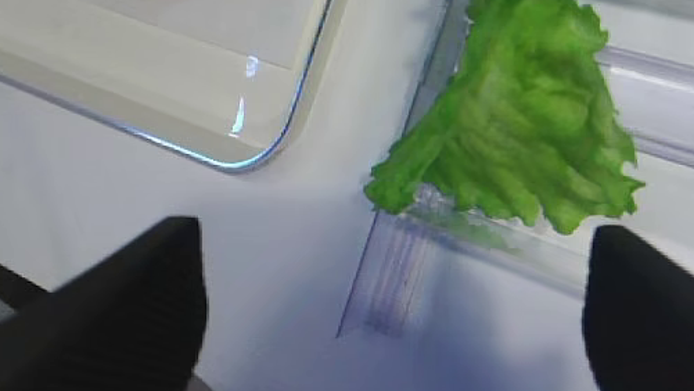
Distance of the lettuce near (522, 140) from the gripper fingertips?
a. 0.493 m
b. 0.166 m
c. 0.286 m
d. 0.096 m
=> d.
